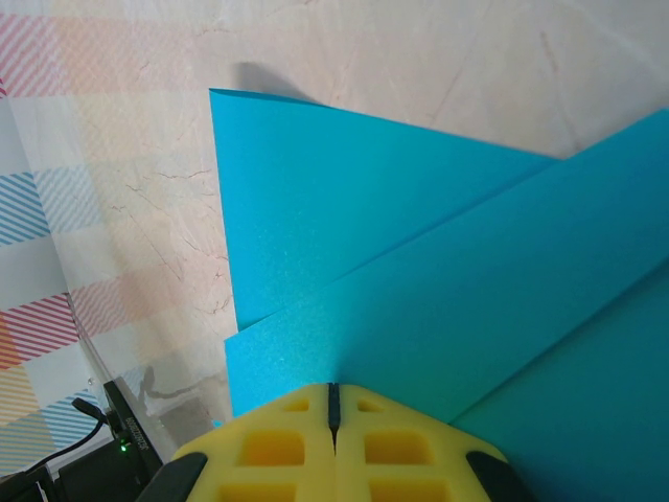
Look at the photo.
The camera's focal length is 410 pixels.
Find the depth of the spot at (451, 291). About 6.1 centimetres from the camera.
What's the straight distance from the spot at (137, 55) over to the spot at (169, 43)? Around 2.7 centimetres.
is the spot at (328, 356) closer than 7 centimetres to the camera no
